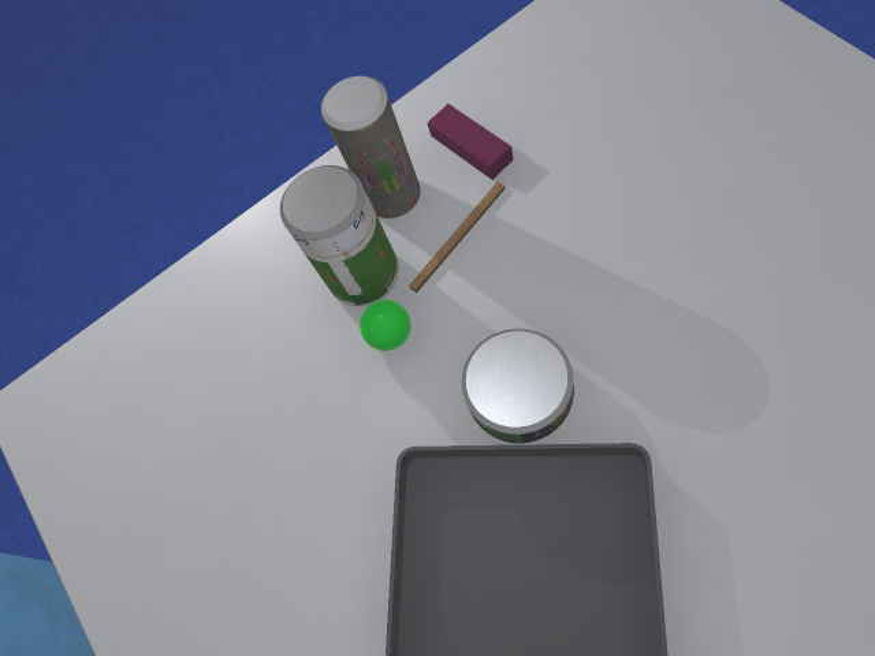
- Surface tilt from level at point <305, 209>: 0 deg
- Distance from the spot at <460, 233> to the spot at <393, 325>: 4.6 inches
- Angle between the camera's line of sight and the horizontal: 64 deg
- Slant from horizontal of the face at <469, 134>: 0 deg
